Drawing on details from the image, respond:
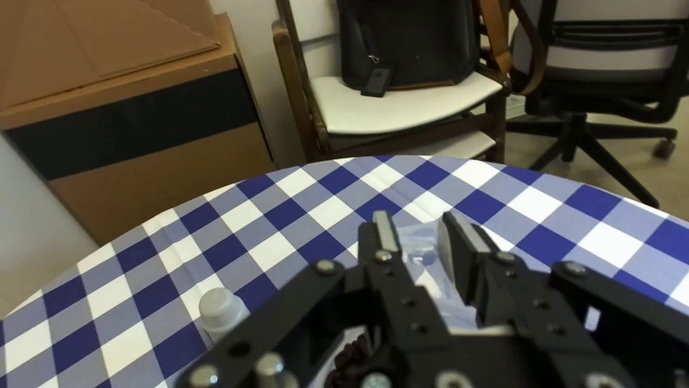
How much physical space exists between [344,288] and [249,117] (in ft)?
3.391

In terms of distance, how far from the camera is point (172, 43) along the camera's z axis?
0.955m

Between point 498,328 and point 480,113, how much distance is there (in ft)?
3.334

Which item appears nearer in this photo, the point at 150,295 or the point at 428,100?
the point at 150,295

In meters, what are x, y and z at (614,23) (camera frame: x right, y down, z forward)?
(0.717, -0.451, 1.049)

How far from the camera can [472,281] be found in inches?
5.47

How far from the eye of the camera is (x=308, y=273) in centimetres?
11.8

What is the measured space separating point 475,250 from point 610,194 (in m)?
0.400

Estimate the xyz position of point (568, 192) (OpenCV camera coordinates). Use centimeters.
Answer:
(26.0, -0.2, 45.9)

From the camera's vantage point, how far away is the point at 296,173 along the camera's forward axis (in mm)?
585

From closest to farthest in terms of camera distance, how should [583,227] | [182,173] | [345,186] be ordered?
[583,227] < [345,186] < [182,173]

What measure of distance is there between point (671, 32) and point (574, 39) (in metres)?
0.217

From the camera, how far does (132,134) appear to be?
1025mm

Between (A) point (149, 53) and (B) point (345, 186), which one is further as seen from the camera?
(A) point (149, 53)

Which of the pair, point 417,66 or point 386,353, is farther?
point 417,66

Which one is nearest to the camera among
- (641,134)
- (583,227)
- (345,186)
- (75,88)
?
(583,227)

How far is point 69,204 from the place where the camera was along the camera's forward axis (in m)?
1.085

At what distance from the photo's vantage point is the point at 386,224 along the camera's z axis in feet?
0.507

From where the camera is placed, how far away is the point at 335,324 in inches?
4.75

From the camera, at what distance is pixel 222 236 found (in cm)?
51.3

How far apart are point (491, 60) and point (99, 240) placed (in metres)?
1.221

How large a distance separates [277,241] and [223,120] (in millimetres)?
683

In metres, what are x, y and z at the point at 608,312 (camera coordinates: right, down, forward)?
(0.071, 0.032, 0.107)
